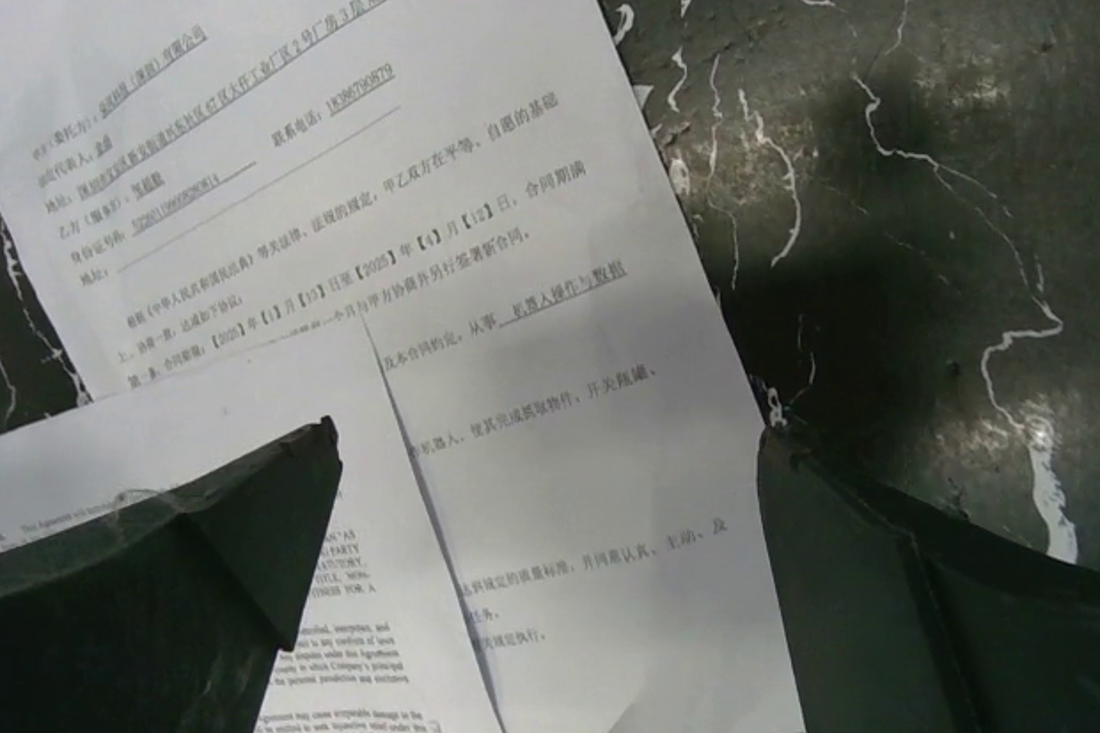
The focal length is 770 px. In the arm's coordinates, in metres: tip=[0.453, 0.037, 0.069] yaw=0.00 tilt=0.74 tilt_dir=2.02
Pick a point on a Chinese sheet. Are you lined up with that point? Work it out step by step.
Chinese sheet: pixel (361, 185)
Spot straight below the gripper: (623, 378)
Offset right in the picture ≈ -0.075 m
Offset up in the picture ≈ 0.049 m
Picture right, in the arm's axes = (cos(yaw), sin(yaw)) = (cos(0.00), sin(0.00)) = (1.000, 0.000)
Picture up, in the arm's axes = (-sin(yaw), cos(yaw)) = (0.000, 1.000)
Move = offset right * picture right + offset up * picture up = -0.075 * (1.000, 0.000) + 0.049 * (0.000, 1.000) = (-0.075, 0.049) m
Goal = tip + move = (0.453, 0.037) + (-0.075, 0.049) = (0.378, 0.086) m
Length of the move = sqrt((-0.075)^2 + 0.049^2) = 0.090 m
Lined up (within 0.02 m)? 0.090 >= 0.02, so no
